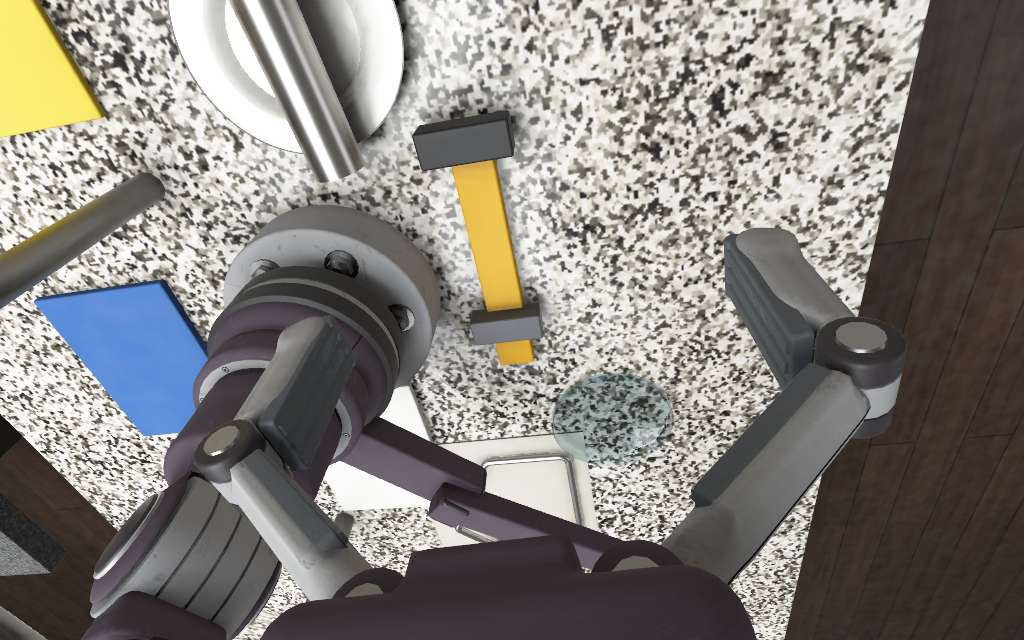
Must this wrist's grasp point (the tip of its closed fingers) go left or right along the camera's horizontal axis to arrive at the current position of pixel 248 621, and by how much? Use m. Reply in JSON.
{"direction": "left", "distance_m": 0.129}

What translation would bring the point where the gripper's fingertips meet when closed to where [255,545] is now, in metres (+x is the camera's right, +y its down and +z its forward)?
(-0.129, 0.116, 0.135)

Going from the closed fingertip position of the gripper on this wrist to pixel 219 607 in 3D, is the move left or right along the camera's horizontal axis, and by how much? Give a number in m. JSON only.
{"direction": "left", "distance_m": 0.137}

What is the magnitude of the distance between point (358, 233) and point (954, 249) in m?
1.541

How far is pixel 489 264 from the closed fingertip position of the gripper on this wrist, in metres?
0.311

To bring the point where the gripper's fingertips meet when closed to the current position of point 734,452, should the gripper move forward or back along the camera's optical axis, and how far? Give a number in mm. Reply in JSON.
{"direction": "back", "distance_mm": 56}

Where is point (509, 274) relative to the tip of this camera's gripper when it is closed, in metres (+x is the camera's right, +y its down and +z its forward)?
(-0.005, -0.033, 0.313)

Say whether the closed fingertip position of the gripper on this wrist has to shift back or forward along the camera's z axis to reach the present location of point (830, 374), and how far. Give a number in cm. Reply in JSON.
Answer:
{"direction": "back", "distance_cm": 5.0}

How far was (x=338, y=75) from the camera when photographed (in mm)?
368

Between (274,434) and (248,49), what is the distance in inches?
13.82

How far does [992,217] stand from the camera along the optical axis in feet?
4.227

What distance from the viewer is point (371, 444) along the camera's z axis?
1.329 feet

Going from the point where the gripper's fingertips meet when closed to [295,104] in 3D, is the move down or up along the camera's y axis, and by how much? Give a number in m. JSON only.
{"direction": "up", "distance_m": 0.128}

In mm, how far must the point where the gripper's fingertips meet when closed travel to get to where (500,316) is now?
326

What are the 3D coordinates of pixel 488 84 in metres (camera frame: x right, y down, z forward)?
(-0.016, -0.162, 0.371)

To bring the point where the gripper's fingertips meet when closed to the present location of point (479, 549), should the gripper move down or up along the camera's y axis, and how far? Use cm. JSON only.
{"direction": "down", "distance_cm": 3.2}

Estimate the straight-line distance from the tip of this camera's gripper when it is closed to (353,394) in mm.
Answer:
249

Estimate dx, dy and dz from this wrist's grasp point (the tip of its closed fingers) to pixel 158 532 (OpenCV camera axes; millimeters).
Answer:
(-161, 100, 112)

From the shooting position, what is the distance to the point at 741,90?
36.6cm

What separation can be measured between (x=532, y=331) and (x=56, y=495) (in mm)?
2565
